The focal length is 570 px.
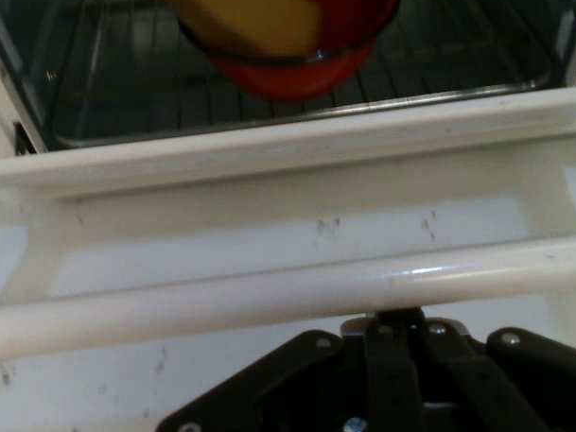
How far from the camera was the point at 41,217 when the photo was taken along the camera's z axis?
0.447m

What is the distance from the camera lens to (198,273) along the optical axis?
15.67 inches

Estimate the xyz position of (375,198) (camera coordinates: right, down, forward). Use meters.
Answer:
(0.065, -0.013, 0.429)

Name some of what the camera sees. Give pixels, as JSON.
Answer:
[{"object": "handle bar", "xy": [268, 294]}, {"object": "red bowl", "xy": [342, 43]}]

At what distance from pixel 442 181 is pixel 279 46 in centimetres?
15.8

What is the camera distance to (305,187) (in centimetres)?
44.3

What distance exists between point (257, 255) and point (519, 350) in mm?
283

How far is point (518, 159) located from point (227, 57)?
23.3 cm

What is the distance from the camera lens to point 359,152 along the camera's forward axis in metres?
0.405

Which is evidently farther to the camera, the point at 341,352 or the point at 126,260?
the point at 126,260

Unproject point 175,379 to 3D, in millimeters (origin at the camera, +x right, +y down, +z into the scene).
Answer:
(-68, 99, 347)

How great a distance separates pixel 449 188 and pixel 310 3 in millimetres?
174

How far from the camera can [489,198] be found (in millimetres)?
419

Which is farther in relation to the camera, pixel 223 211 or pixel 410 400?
pixel 223 211

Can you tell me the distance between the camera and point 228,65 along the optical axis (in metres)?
0.396

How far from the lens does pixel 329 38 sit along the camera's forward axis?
1.480ft

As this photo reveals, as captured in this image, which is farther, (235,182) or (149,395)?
(235,182)

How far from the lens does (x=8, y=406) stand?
1.132 feet
